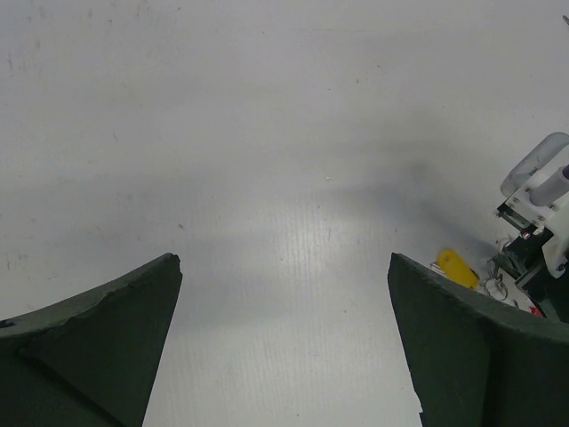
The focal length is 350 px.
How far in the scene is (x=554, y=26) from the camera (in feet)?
1.217

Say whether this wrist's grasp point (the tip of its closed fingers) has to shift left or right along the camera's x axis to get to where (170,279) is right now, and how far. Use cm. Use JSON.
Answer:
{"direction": "left", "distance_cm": 4.5}

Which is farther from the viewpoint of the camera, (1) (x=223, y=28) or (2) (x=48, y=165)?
(1) (x=223, y=28)

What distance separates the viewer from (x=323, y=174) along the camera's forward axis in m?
0.316

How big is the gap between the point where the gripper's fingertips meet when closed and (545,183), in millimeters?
154

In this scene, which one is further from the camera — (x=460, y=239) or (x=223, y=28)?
(x=460, y=239)

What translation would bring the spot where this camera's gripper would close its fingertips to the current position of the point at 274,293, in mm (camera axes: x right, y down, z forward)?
(-9, 48, 153)

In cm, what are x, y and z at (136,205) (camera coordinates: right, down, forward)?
(-12.2, -1.0, 28.5)

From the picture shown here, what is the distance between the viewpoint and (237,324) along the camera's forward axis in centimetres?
29.6

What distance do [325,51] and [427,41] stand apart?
0.107 metres

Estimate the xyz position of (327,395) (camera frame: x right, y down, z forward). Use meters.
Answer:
(0.038, 0.158, 0.307)

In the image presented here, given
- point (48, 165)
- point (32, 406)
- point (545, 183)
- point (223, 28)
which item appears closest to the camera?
point (32, 406)

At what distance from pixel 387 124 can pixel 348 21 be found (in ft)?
0.341

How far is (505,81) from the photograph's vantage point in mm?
356

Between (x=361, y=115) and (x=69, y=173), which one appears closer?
(x=69, y=173)

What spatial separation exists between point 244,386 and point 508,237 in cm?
29.2

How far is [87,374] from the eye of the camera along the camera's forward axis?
80 mm

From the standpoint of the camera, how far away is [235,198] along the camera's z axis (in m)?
0.300

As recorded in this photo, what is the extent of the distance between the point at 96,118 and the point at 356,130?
8.84 inches

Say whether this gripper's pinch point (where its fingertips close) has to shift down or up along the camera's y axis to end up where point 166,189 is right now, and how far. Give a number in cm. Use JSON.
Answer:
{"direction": "up", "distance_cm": 4.1}

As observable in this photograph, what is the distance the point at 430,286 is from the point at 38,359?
9.9cm

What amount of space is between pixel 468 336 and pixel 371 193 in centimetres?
24.7

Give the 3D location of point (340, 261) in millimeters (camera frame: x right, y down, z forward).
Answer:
(51, 40, 315)

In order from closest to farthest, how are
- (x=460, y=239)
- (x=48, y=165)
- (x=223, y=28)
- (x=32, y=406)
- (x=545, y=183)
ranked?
(x=32, y=406), (x=545, y=183), (x=48, y=165), (x=223, y=28), (x=460, y=239)

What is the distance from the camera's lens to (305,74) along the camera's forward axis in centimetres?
31.7

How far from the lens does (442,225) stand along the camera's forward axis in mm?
335

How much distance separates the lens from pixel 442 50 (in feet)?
1.129
